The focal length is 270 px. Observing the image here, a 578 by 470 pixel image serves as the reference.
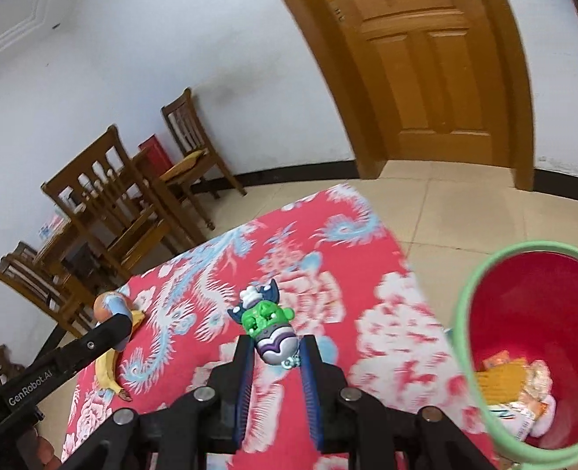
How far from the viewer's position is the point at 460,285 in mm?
784

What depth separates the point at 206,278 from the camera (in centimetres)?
40.2

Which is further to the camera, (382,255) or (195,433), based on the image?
(382,255)

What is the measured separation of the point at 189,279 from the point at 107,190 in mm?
868

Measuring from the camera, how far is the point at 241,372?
8.6 cm

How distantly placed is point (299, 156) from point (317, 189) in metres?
0.249

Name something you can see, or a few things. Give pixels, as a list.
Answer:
- green-rimmed red plastic bin (539,344)

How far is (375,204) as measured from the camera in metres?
1.300

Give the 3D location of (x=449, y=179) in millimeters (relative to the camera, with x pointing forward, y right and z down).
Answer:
(1212, 826, -315)

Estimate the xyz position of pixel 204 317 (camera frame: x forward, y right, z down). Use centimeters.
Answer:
(33.3, -11.2, 10.7)

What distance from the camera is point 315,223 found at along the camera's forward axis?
394 mm

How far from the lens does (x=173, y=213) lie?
1457mm

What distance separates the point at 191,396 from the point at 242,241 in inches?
14.81

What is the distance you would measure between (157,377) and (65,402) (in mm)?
1909

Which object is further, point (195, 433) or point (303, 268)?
point (303, 268)

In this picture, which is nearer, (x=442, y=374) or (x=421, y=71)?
(x=442, y=374)

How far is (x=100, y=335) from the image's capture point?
138mm

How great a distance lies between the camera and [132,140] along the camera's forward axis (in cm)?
238.7
